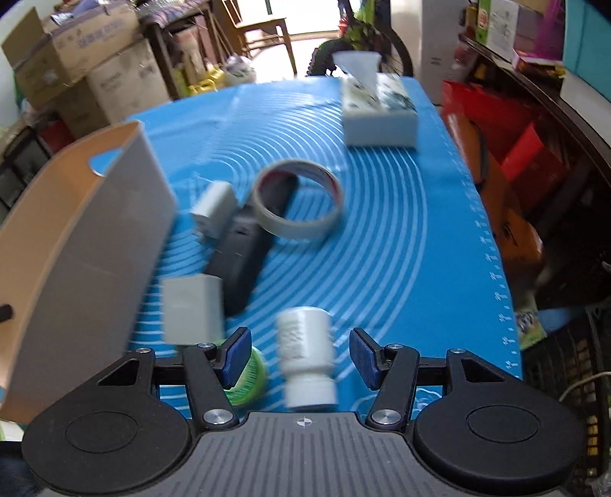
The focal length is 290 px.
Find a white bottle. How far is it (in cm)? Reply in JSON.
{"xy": [306, 359], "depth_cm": 16.7}
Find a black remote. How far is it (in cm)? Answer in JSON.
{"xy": [244, 260], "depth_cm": 23.6}
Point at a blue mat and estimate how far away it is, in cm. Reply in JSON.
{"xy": [401, 237], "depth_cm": 24.8}
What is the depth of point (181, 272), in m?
0.263
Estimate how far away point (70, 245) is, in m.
0.148
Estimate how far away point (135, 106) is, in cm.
84.7
